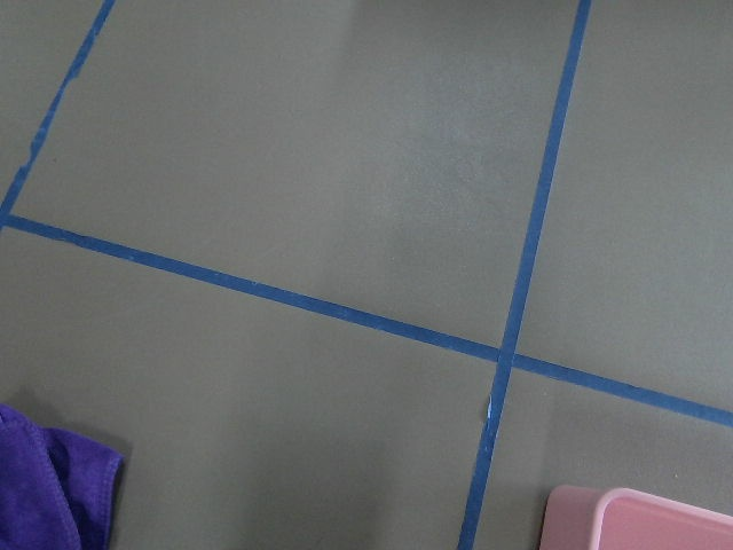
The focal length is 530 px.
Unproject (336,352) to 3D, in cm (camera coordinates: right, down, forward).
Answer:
(-2.3, 5.8, 38.5)

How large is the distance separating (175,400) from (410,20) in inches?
14.37

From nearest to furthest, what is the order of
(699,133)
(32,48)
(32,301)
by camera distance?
(32,301) → (699,133) → (32,48)

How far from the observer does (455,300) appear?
39.4 cm

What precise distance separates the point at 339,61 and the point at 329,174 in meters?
0.105

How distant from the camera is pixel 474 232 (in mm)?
408

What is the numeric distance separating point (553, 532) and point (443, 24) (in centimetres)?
39.9

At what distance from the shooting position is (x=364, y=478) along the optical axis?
1.191 ft

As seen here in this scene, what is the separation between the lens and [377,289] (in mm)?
397

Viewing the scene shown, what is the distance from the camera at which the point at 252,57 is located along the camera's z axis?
1.479ft

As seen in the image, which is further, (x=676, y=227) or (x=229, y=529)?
(x=676, y=227)

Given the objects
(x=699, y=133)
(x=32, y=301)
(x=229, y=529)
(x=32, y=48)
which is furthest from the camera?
(x=32, y=48)

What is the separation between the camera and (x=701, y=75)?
0.441 meters

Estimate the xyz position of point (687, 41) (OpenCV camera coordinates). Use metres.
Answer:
(0.273, -0.198, 0.450)

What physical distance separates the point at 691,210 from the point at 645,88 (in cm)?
11.0

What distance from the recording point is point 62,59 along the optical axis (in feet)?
1.488

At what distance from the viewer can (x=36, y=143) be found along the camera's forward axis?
0.433 meters

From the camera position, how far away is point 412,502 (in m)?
0.359

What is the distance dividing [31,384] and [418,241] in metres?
0.304

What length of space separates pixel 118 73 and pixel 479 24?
0.311m

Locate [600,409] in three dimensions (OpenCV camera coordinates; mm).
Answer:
(164, 96, 372)

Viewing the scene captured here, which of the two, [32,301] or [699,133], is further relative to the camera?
[699,133]
